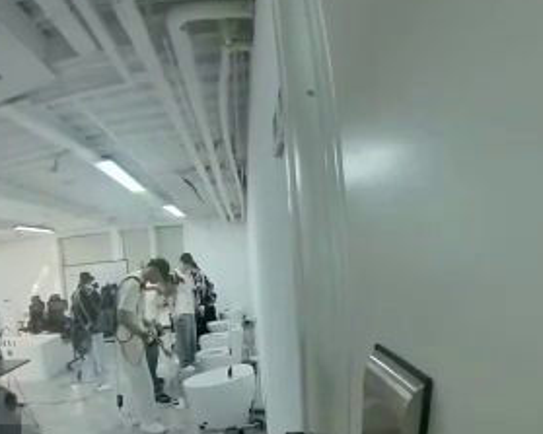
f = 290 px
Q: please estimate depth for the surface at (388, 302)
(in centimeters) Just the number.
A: 18.8
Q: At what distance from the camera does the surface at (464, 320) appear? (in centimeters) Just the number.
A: 11.4
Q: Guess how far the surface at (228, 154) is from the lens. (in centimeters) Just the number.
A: 275.7
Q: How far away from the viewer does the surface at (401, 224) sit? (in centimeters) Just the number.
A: 17.3
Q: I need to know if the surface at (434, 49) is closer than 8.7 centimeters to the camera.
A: No.
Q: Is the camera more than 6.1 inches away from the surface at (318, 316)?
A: Yes.
